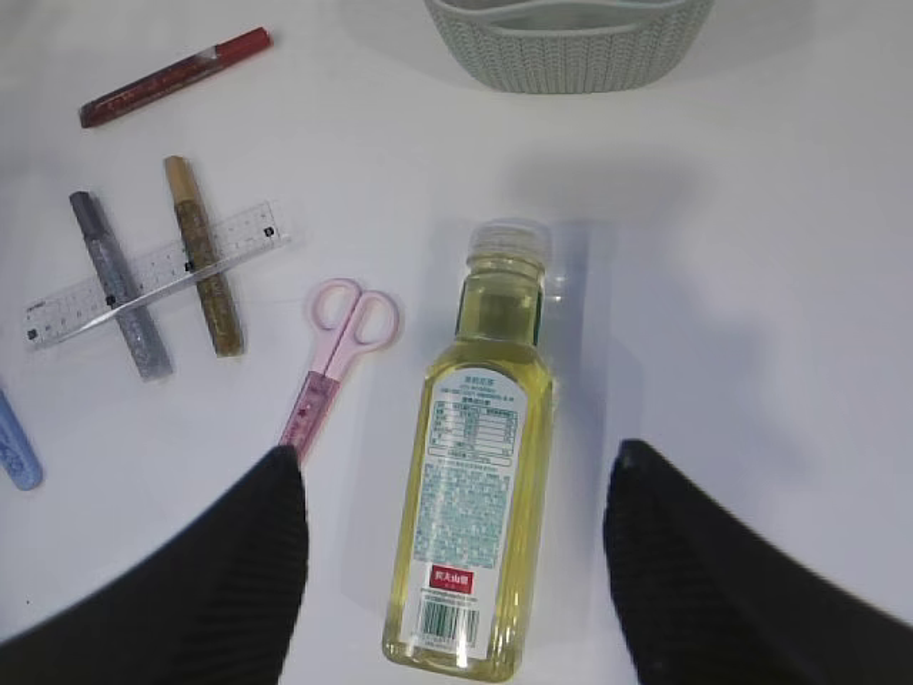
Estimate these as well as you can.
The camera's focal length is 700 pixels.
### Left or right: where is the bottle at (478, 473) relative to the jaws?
Right

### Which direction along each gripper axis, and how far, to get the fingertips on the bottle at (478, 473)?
1.3 cm to the right / 11.3 cm down / 14.6 cm forward

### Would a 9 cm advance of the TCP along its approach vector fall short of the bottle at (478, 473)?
Yes

